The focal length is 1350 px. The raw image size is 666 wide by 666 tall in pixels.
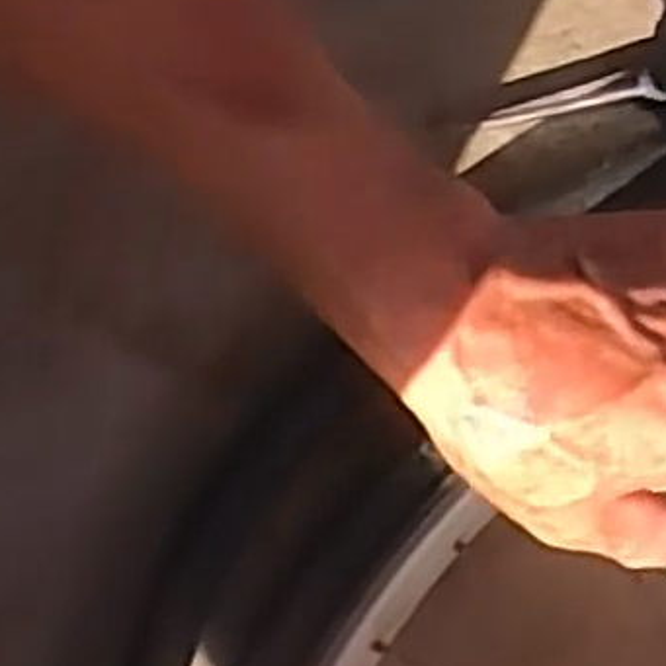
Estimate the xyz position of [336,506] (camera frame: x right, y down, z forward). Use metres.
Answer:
(0.002, 0.064, 0.506)

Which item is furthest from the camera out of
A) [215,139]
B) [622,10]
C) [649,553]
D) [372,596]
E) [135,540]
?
[622,10]

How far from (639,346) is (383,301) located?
0.073 meters

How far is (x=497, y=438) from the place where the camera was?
1.224ft

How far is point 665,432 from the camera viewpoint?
36.5cm

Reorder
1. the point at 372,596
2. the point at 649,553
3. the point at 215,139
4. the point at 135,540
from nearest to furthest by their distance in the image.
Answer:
the point at 215,139, the point at 649,553, the point at 372,596, the point at 135,540

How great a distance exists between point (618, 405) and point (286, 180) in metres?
0.108

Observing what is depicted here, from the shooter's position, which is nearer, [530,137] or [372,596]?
[372,596]

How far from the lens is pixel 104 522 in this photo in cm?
54.3

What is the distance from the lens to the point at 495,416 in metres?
0.370

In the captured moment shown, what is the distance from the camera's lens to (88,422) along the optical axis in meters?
0.560

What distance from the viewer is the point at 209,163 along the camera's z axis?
0.352 metres

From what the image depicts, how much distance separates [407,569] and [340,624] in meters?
0.030

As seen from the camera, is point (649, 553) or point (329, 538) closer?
point (649, 553)

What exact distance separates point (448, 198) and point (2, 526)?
0.272 m

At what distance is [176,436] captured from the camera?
54.7 centimetres

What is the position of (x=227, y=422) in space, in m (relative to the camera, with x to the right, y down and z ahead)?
(-0.041, 0.035, 0.542)

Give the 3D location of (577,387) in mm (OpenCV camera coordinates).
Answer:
(67, 15, 367)

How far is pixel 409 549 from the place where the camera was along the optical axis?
0.488 m

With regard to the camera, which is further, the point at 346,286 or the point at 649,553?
the point at 649,553

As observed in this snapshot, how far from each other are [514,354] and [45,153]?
282mm

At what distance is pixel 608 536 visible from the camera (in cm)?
39.8

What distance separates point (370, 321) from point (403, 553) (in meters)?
0.147
